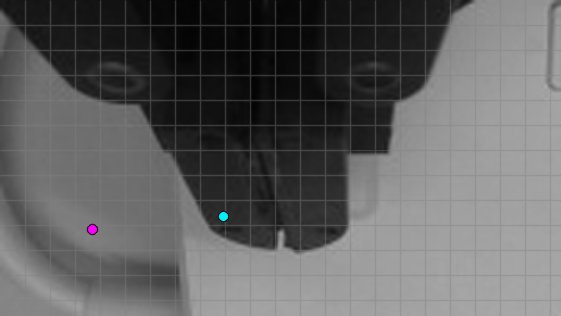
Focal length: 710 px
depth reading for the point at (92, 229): 0.141 metres
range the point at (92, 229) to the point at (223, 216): 0.060 metres
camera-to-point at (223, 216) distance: 0.089 metres
